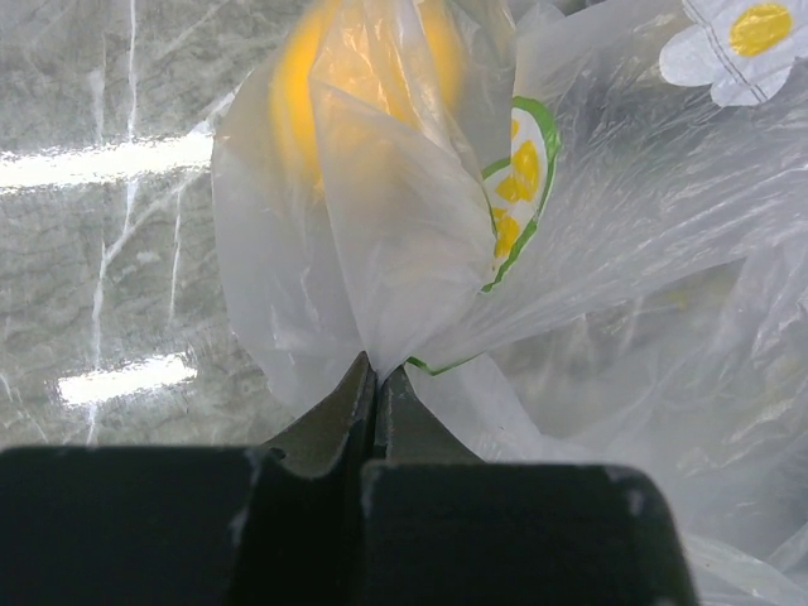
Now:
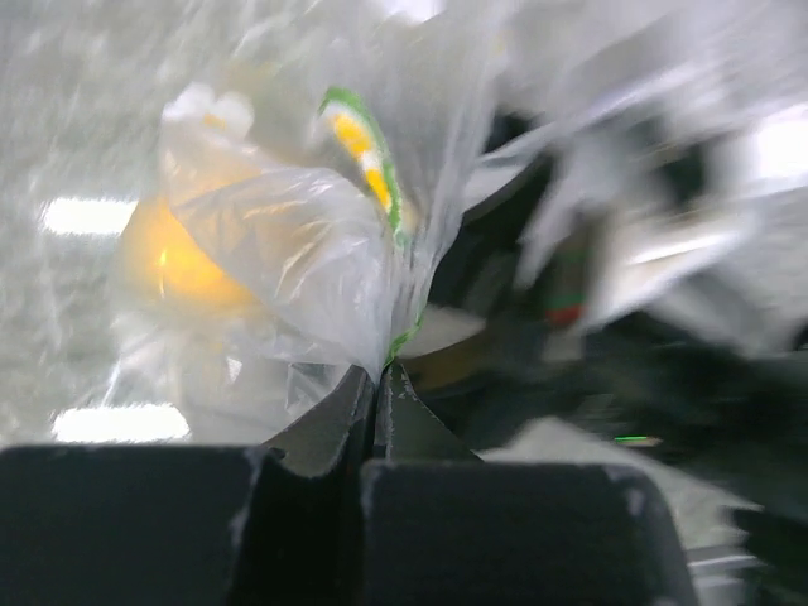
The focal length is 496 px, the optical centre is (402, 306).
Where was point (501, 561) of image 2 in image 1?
on the gripper
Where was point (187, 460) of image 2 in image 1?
on the gripper
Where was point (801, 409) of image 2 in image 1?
moved
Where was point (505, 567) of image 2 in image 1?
on the gripper
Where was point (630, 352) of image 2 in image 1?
out of view
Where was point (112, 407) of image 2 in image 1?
hidden
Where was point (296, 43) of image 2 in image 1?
out of view
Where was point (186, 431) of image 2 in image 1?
hidden
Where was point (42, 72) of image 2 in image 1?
out of view
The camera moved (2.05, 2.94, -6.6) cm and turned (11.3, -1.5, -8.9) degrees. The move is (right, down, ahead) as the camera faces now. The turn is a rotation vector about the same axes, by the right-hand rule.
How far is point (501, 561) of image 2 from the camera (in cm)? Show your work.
Match in image 1: it moves with the camera, so can't triangulate
Depth ≈ 3.1 cm
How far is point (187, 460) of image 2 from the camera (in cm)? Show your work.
Match in image 1: it moves with the camera, so can't triangulate
Depth ≈ 3.5 cm
